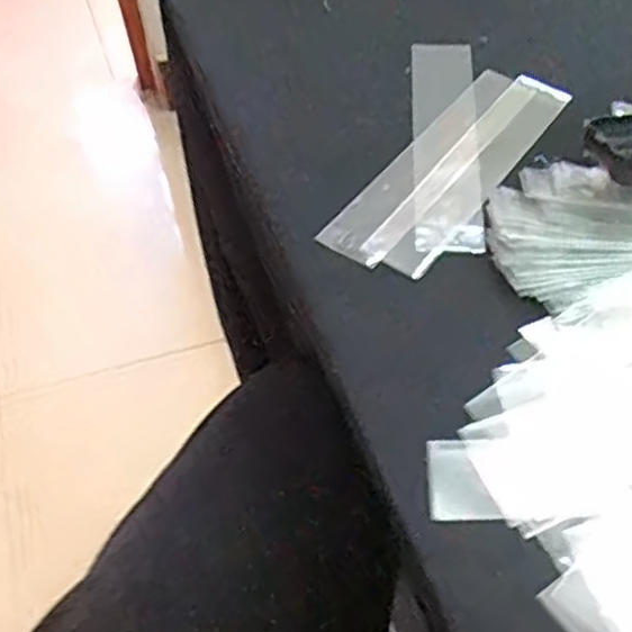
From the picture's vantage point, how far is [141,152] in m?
1.49

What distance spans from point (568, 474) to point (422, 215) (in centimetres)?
17.3

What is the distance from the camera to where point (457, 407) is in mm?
373

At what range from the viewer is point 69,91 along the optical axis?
4.628ft

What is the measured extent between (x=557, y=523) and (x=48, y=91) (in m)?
1.29

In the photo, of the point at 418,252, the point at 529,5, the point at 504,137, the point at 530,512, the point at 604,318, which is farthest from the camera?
the point at 529,5

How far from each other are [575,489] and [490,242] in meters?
0.15

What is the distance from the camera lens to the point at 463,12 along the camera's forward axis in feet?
2.12

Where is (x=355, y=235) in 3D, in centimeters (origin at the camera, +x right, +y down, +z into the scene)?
(2.3, -4.4, 44.1)

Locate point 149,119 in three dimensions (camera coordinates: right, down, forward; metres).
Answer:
(-0.294, -0.348, 1.466)

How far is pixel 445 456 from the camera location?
0.36m

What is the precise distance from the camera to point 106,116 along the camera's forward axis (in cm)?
144.1

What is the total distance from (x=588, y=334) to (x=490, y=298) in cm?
5.4

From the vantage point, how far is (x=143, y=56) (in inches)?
55.76

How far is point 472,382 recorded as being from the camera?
0.38 meters

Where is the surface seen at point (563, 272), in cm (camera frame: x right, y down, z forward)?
(13.2, -2.3, 40.6)

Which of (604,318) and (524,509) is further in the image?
(604,318)

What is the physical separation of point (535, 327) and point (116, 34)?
1.17 metres

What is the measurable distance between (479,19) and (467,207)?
0.901 feet

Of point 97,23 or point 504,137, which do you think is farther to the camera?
point 97,23

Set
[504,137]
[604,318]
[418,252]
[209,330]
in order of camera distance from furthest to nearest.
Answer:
[209,330] > [504,137] > [418,252] > [604,318]

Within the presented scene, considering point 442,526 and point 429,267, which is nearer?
point 442,526

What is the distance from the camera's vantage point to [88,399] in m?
1.33
